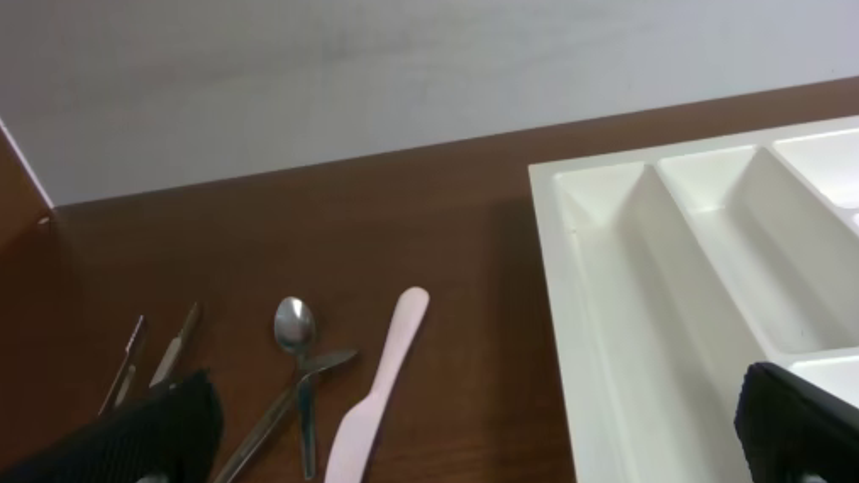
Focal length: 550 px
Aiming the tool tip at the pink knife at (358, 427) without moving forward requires 70 mm to the left and 176 mm down.
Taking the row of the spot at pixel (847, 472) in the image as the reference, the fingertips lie above it.
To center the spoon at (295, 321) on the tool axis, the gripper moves 126 mm to the left and 162 mm down.
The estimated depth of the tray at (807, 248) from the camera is 342 mm.
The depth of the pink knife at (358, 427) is 306 mm.
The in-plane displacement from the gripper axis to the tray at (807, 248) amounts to 202 mm to the right and 105 mm down.
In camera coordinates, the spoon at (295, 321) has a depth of 369 mm.
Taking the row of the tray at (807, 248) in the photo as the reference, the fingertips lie below it.
